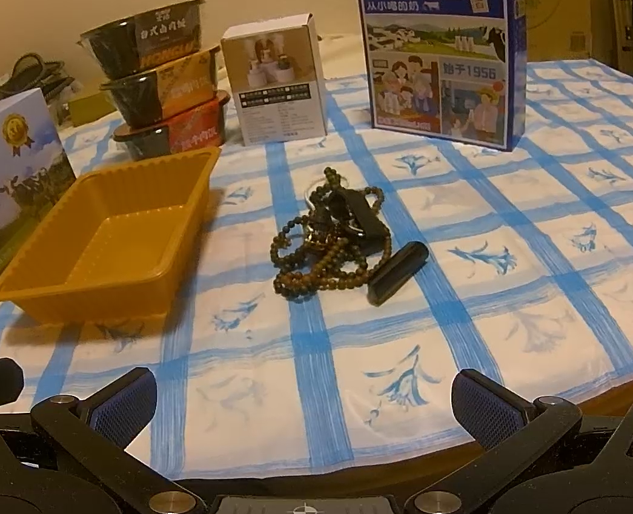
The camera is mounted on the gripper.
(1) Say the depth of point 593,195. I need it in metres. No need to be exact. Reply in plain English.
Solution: Seen from the camera, point 593,195 lies at a depth of 0.46 m.
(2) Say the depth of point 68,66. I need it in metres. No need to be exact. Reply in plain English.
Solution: Seen from the camera, point 68,66 lies at a depth of 1.24 m.
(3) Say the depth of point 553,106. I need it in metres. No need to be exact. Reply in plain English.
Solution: Seen from the camera, point 553,106 lies at a depth of 0.70 m.
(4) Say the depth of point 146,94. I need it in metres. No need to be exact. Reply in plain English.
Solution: Seen from the camera, point 146,94 lies at a depth of 0.60 m.
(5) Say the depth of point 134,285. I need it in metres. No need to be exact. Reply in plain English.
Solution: Seen from the camera, point 134,285 lies at a depth of 0.35 m.
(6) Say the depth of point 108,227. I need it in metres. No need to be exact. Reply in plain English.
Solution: Seen from the camera, point 108,227 lies at a depth of 0.56 m.
